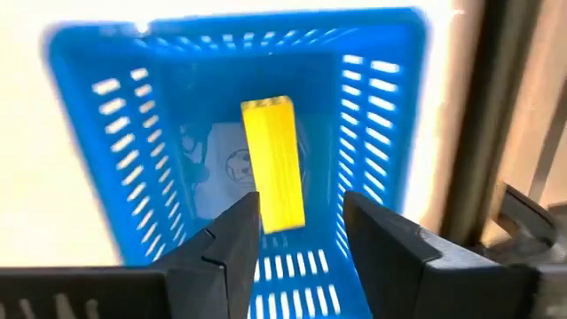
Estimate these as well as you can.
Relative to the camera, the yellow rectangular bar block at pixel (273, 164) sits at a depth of fourteen centimetres.
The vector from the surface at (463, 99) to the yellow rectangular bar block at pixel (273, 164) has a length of twelve centimetres.
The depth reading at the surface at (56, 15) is twelve centimetres.
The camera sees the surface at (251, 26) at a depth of eight centimetres.
